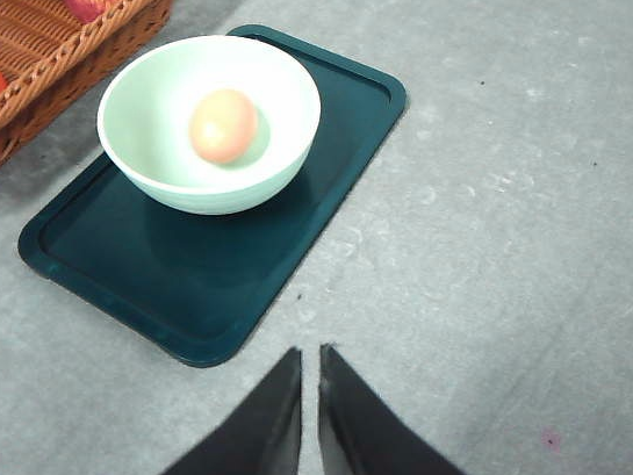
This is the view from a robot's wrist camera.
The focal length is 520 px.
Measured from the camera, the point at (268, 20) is 46.7 cm away.
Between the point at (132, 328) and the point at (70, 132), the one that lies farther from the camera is the point at (70, 132).
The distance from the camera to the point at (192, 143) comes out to 35.4 cm.
